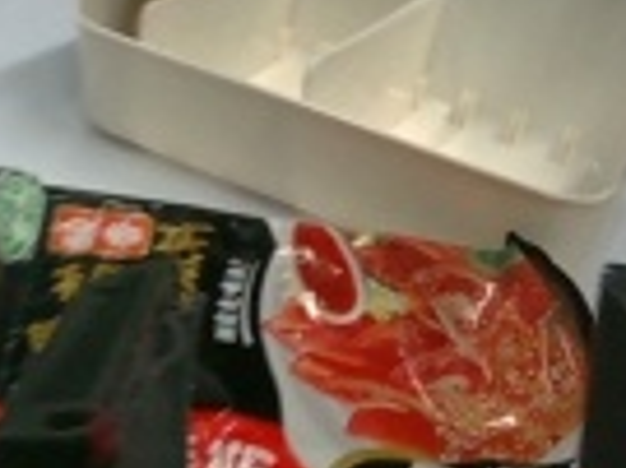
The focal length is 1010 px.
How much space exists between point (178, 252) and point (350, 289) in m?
0.06

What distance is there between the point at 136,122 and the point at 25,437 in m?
0.35

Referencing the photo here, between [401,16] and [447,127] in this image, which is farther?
[447,127]

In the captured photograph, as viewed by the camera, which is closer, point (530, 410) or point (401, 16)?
point (530, 410)

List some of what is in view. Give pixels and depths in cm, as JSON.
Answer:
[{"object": "tray", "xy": [614, 34], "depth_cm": 43.6}, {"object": "red-and-black soup packet", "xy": [289, 368], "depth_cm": 29.0}]

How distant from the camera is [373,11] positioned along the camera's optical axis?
481mm

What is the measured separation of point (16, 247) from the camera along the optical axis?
1.044 feet

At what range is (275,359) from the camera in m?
0.29

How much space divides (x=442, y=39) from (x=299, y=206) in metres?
0.13

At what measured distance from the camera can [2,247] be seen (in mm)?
314

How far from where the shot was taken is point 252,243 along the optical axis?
0.34 meters

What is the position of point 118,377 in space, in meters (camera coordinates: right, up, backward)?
(-0.016, -0.012, -0.081)

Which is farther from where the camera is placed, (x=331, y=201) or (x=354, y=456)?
(x=331, y=201)

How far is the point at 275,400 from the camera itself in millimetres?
276

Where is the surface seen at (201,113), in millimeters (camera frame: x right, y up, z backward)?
(-43, 46, -389)

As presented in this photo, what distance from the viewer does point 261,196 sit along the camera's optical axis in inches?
15.98

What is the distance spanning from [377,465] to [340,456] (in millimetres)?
10

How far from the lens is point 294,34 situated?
0.50 metres
